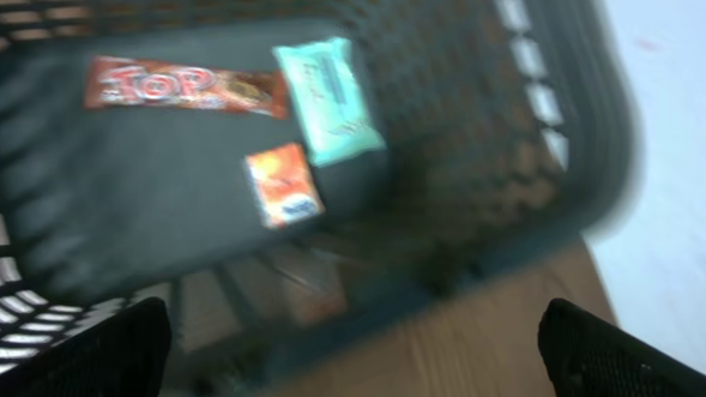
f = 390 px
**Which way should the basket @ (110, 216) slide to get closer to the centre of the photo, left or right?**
right

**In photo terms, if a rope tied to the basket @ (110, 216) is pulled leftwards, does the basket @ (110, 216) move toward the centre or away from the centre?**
away from the centre

